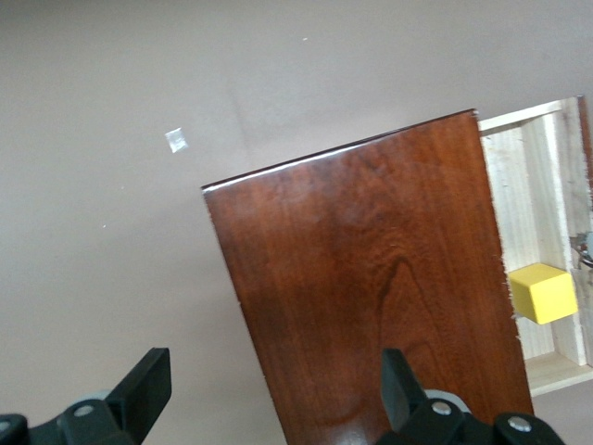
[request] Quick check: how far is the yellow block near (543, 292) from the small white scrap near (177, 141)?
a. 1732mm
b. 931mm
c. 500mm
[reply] c
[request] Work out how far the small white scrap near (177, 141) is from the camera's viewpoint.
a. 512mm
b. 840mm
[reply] a
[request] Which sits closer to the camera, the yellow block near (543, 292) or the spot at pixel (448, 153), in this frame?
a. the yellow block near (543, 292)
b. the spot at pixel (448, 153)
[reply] b
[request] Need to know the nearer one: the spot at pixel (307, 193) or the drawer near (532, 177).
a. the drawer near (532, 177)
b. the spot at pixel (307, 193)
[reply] b
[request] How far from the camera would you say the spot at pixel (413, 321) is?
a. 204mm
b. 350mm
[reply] b
